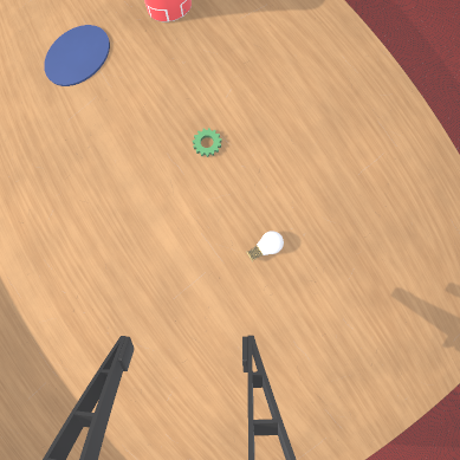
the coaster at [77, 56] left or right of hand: left
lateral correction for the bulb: right
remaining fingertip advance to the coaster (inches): 11
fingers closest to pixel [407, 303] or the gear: gear
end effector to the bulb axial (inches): 6
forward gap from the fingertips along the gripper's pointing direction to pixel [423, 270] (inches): 7
